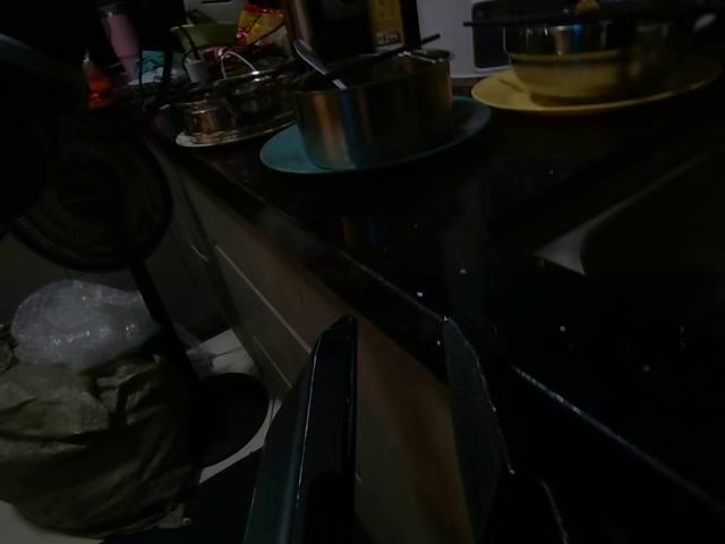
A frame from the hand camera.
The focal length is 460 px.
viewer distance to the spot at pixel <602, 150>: 34.3cm
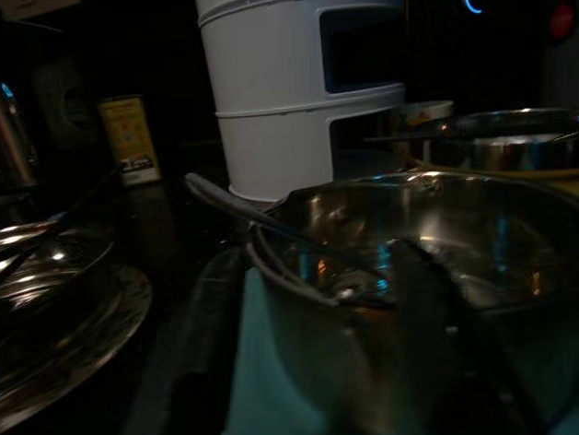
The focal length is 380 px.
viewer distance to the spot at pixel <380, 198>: 21.9cm
